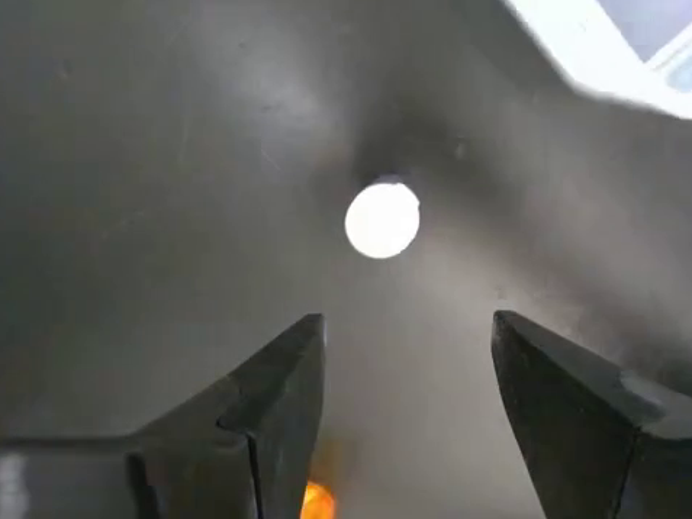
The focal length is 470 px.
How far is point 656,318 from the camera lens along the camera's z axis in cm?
23.4

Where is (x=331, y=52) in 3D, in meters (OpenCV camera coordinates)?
(-0.007, -0.099, 0.225)

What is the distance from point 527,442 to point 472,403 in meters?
0.186

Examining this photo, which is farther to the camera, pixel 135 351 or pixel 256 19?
pixel 135 351

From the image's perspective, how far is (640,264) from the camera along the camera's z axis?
22.8 centimetres

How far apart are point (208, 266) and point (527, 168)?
0.577ft

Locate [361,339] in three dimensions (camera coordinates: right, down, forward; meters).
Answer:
(0.009, 0.045, 0.263)

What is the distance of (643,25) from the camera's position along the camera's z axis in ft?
0.655

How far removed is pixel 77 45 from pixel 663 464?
0.289 m

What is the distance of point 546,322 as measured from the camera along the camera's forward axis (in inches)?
9.59

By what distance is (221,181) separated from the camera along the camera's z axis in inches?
9.89

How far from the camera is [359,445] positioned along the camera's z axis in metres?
0.282

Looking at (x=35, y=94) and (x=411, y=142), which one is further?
(x=35, y=94)

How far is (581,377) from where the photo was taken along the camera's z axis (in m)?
0.070

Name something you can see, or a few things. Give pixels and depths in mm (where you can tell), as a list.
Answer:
- table (86, 158): 260 mm
- clear bin (668, 57)
- white-capped bottle (383, 218): 181 mm

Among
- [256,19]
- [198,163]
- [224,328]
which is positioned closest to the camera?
[256,19]

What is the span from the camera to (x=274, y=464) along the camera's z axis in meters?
0.069

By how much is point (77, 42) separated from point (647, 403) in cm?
28.4
